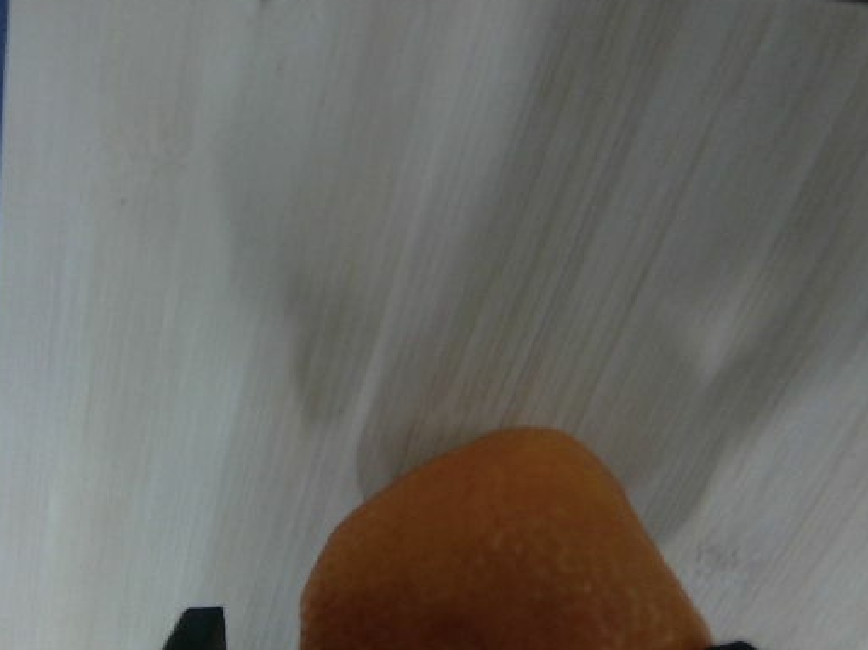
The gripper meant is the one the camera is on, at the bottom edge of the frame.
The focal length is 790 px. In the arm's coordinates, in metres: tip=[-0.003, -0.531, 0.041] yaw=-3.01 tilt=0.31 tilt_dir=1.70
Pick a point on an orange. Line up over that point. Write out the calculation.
Orange: at (504, 598)
Spot straight below the gripper: (449, 527)
Gap right in the picture ≈ 0.006 m
Gap up in the picture ≈ 0.023 m (measured parallel to the ground, though from here the point appears below the landing spot)
Picture right, in the arm's axes = (cos(yaw), sin(yaw)) = (cos(-3.01), sin(-3.01)) = (-0.991, -0.131)
Picture up, in the arm's axes = (-sin(yaw), cos(yaw)) = (0.131, -0.991)
Move = gap right · picture right + gap up · picture up = 0.006 · (-0.991, -0.131) + 0.023 · (0.131, -0.991) = (-0.003, -0.024) m
Goal = tip + move = (-0.003, -0.531) + (-0.003, -0.024) = (-0.006, -0.555) m
Distance to move = √((-0.003)² + (-0.024)²) = 0.024 m
Already lined up (within 0.02 m)? 0.024 ≥ 0.02, so no
